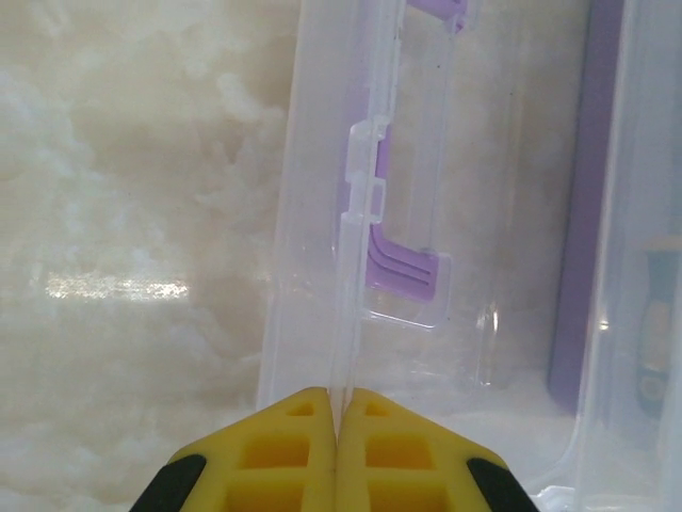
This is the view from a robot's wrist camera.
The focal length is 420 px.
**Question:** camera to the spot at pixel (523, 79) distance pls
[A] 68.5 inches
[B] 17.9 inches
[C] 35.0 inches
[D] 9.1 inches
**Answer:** D

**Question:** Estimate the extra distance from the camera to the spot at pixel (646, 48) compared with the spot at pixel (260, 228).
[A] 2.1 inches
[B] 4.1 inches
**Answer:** A

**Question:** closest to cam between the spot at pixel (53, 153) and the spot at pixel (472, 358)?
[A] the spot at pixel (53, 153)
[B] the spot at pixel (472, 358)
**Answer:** A

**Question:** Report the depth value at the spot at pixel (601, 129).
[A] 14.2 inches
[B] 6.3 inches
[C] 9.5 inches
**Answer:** C

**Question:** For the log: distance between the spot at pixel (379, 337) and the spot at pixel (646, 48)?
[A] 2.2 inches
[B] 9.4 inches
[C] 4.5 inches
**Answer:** B

